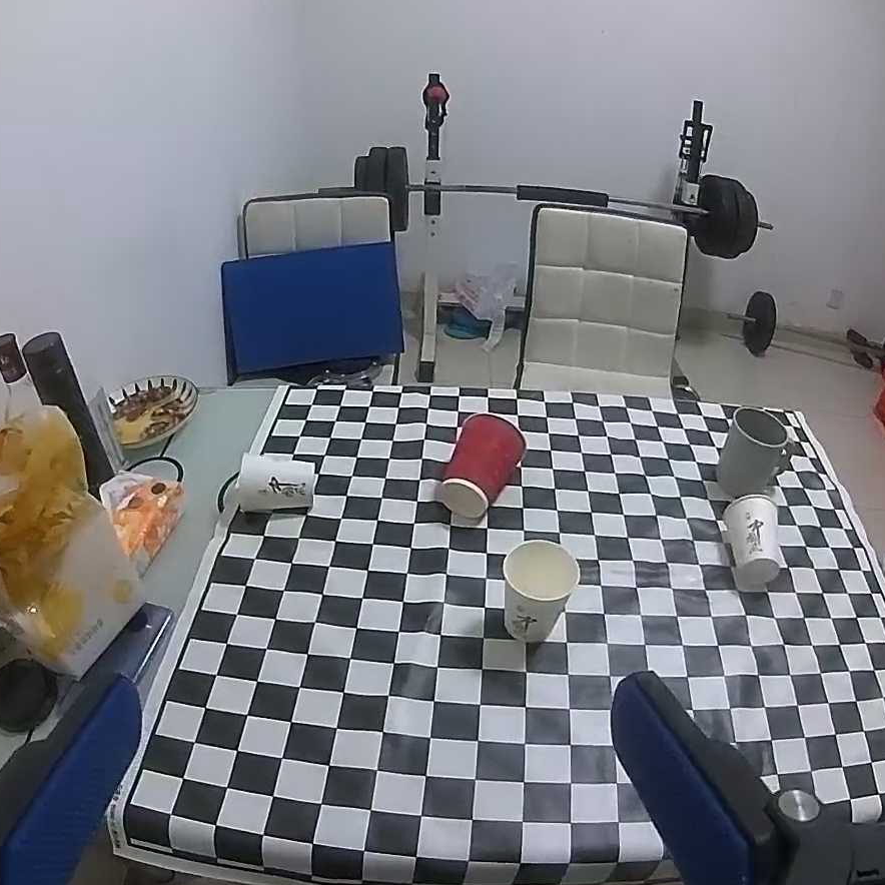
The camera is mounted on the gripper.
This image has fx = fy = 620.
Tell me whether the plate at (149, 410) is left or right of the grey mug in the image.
left

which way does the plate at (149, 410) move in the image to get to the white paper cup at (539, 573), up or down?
down

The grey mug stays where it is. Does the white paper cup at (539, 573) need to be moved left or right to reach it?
right

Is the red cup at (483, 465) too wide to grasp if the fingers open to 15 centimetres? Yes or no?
no

